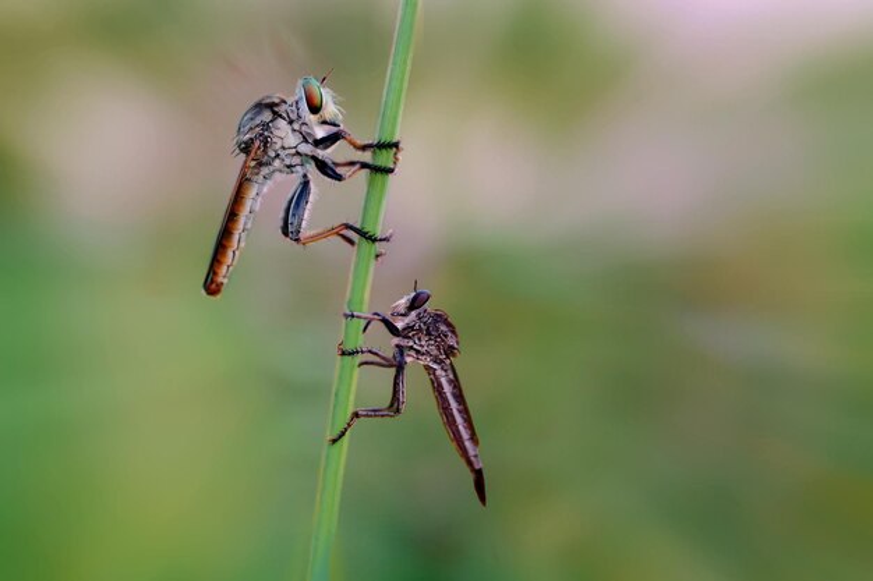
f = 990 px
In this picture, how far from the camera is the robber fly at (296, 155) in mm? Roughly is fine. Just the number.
72
